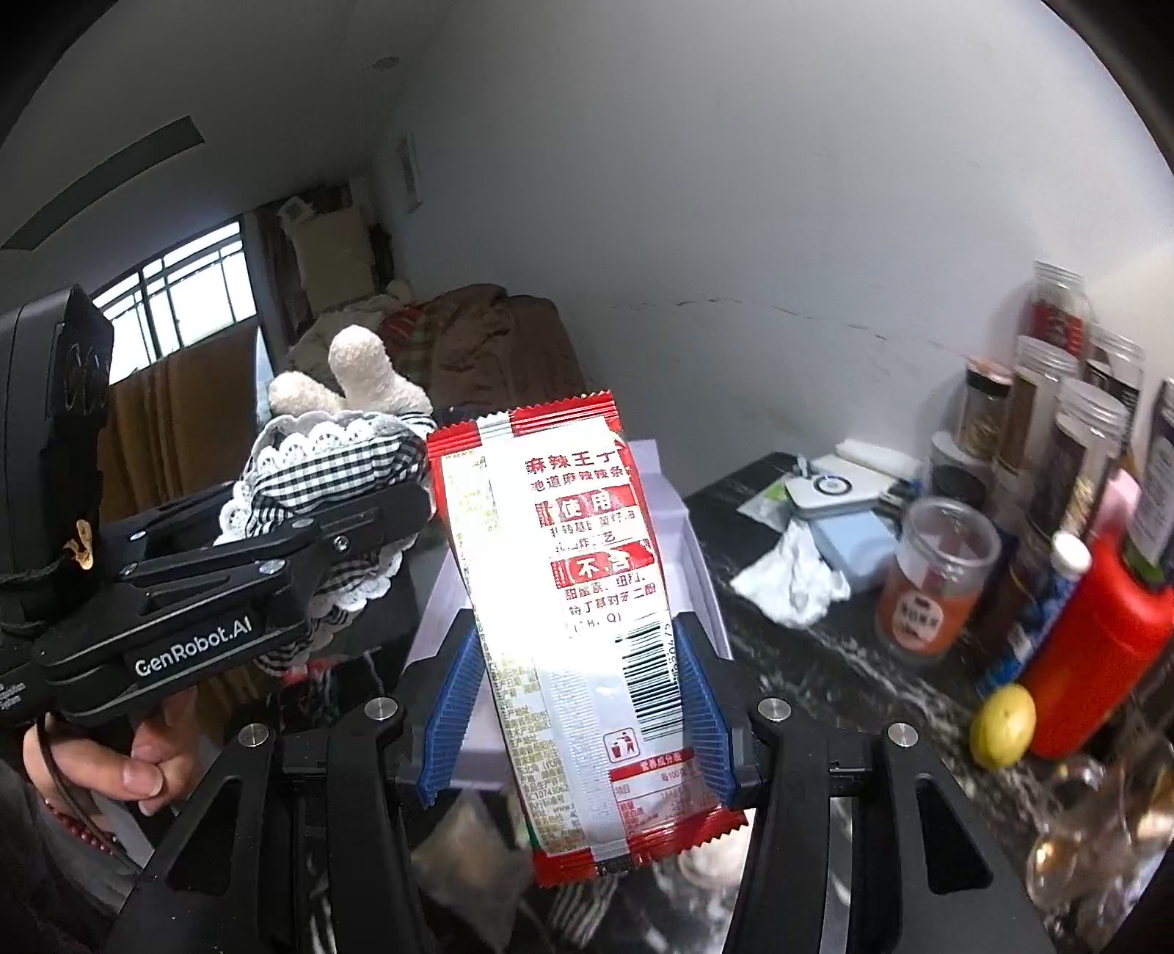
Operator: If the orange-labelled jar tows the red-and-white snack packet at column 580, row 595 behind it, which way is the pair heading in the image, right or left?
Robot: right
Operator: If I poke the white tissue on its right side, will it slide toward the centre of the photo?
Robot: yes
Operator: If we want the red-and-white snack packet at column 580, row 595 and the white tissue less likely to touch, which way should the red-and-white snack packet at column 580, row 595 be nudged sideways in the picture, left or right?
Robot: left
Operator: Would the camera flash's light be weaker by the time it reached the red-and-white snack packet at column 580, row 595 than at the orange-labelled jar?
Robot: no
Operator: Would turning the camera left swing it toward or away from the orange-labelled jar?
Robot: away from
